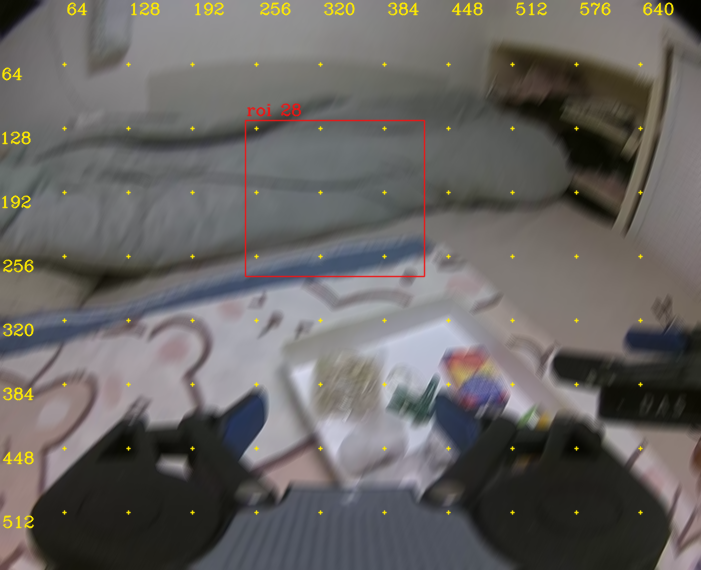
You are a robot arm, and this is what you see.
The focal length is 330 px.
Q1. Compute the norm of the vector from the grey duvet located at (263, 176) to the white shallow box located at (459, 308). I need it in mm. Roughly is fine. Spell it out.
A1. four hundred seventy-three millimetres

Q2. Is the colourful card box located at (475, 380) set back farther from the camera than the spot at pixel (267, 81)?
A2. no

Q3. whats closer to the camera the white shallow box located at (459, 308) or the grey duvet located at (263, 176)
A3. the white shallow box

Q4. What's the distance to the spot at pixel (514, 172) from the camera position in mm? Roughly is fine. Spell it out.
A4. eight hundred seventy-six millimetres

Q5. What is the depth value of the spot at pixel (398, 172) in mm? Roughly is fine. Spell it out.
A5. seven hundred twenty-five millimetres

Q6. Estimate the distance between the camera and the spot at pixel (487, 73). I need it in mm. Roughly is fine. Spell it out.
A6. one thousand one hundred twenty millimetres

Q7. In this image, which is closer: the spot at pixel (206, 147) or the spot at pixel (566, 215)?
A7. the spot at pixel (206, 147)

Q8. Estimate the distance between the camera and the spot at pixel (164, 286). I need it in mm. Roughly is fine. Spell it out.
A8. five hundred forty-four millimetres

